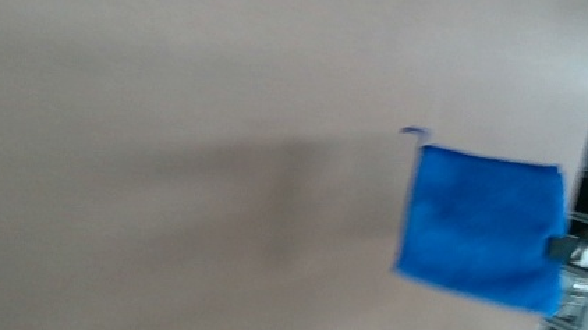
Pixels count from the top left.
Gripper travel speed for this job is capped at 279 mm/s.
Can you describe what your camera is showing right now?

A blurry view shows a roughly square, blue, cloth-like item with a small loop at one corner, against a plain beige surface, with part of a gripper at the right edge.

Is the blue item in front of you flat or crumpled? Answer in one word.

Flat

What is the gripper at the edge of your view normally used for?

It is normally used for grasping and holding objects.

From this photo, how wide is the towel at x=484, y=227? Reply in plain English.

Somewhere near 147 mm.

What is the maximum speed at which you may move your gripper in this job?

The gripper may move at no more than 279 mm/s.

